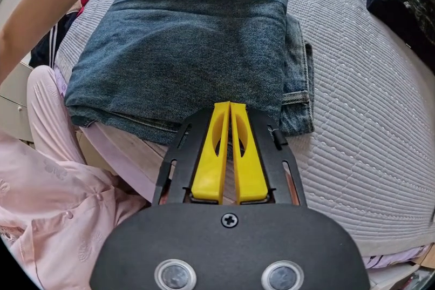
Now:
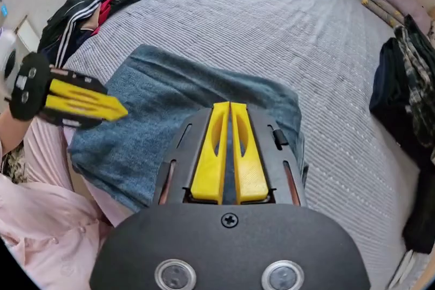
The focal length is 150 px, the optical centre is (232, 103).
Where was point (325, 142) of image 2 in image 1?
[325, 31]
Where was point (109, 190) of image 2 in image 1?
[99, 115]
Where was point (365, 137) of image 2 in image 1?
[369, 31]
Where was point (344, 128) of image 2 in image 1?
[344, 21]
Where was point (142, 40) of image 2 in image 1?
out of view
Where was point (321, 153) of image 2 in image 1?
[324, 41]
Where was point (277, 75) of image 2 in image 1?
out of view
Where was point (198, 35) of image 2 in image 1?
out of view
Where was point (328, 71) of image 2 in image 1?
out of view
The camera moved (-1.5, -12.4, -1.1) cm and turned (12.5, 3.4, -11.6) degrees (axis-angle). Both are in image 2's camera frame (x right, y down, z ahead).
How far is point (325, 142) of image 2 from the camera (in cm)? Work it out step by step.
Same point in image 1: (325, 31)
Lens distortion: too large to triangulate
Estimated depth ≈ 27.2 cm
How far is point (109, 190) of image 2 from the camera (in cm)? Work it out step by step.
Same point in image 1: (99, 115)
Lens distortion: too large to triangulate
Estimated depth ≈ 16.8 cm
